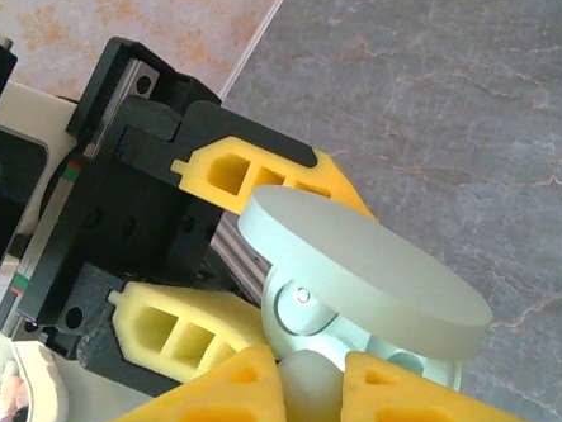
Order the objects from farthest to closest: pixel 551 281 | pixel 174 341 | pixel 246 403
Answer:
pixel 551 281
pixel 174 341
pixel 246 403

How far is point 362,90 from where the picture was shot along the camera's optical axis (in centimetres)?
53.9

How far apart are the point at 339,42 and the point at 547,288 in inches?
14.26

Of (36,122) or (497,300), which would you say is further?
(497,300)

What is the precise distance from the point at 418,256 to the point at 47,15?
0.64 m

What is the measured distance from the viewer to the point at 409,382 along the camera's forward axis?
7.8 cm

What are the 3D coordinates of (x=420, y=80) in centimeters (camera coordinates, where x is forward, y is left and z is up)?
(49.1, -14.3, 13.3)

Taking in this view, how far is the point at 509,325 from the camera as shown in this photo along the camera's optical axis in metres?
0.38

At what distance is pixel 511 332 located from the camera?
1.252 ft

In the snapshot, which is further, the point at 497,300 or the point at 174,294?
the point at 497,300

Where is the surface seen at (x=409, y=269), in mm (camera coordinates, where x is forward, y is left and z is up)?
(103, -27, -12)

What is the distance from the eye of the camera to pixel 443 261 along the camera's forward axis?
1.421 feet

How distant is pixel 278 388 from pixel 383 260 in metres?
0.04

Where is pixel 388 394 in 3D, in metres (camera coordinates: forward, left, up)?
(0.073, -0.016, -0.027)

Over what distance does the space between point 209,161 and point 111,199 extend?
3.4 cm

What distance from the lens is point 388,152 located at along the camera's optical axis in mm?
498

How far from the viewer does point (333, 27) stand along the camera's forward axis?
0.59 m

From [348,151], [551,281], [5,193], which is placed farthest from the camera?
[348,151]

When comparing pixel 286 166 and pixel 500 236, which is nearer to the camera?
pixel 286 166

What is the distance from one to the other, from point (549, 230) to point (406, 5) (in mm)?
291

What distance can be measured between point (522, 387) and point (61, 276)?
0.35m

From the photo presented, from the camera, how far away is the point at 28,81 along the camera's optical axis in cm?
64.4

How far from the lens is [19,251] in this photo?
0.495 ft
